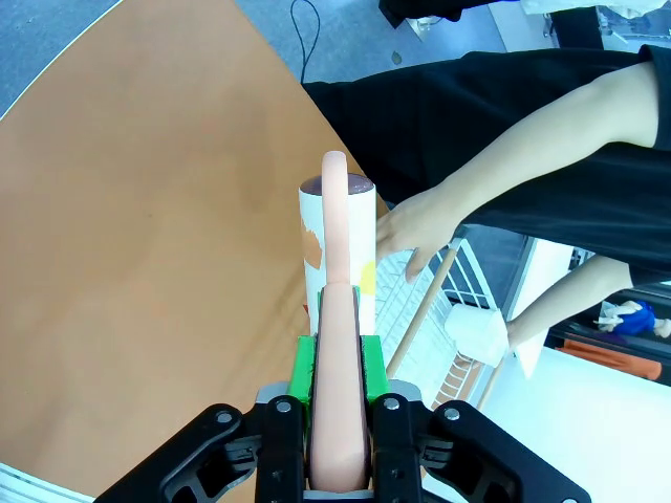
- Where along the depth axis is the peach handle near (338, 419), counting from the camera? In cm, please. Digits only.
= 10.5
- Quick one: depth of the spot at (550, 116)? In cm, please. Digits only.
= 36.4
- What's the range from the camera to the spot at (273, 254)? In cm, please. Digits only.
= 48.0
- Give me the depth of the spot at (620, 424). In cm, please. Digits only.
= 119.7
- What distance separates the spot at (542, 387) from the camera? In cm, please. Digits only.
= 148.6
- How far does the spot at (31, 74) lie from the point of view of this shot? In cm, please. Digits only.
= 73.8
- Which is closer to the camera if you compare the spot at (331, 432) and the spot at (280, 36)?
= spot at (331, 432)
